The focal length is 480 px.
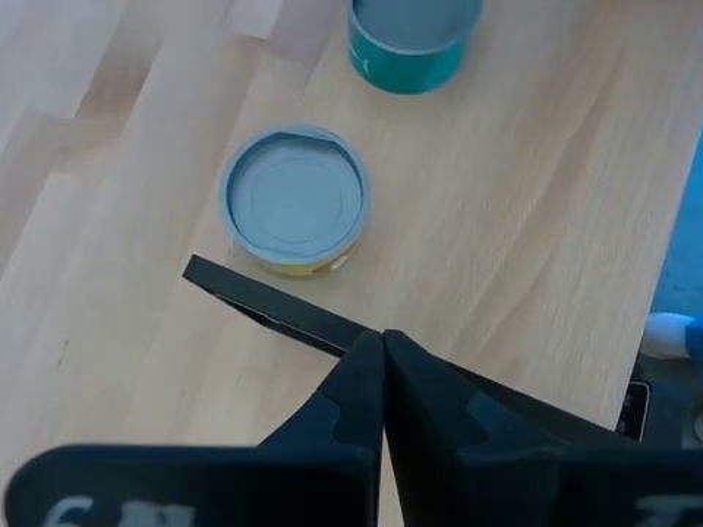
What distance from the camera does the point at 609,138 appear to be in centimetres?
25.4

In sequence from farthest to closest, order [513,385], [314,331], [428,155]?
[428,155]
[513,385]
[314,331]

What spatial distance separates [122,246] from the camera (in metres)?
0.383

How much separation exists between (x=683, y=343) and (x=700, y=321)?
0.055m

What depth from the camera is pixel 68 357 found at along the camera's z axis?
0.360 meters

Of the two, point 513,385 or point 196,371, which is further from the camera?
point 196,371

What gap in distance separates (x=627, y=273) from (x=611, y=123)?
0.266 feet

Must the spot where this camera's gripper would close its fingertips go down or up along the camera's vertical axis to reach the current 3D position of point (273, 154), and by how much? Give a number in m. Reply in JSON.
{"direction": "up", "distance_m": 0.070}

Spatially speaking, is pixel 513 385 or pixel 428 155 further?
pixel 428 155

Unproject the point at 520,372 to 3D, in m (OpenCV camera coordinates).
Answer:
(0.078, 0.051, 0.222)

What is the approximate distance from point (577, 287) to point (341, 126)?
0.471ft

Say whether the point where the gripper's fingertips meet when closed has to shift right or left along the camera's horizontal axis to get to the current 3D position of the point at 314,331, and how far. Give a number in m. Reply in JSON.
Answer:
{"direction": "left", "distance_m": 0.021}

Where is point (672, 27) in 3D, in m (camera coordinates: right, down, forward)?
(0.178, -0.132, 0.270)

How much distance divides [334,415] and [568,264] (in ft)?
0.668

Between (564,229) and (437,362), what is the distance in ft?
0.594

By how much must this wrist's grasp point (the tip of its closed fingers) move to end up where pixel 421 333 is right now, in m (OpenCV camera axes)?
(0.027, 0.013, 0.116)

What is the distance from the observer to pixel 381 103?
0.256m

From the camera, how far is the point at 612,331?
9.02 inches

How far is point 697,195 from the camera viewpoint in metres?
1.178

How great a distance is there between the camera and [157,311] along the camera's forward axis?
0.371 m

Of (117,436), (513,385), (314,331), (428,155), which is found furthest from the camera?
(117,436)

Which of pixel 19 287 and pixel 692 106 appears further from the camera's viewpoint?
pixel 19 287

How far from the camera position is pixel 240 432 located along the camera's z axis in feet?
1.150

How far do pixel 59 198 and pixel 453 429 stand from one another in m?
0.428

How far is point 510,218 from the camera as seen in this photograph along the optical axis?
0.792 feet

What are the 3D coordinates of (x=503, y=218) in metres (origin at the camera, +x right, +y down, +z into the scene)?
(0.076, -0.022, 0.241)

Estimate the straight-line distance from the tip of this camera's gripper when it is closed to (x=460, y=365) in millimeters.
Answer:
124
